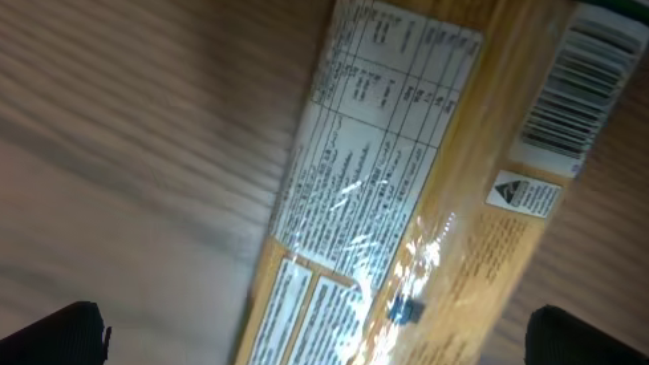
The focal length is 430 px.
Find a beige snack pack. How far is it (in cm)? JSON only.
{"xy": [477, 63], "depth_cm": 11.7}
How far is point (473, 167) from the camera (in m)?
0.12
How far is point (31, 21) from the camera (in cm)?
15.6
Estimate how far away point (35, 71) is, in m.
0.16
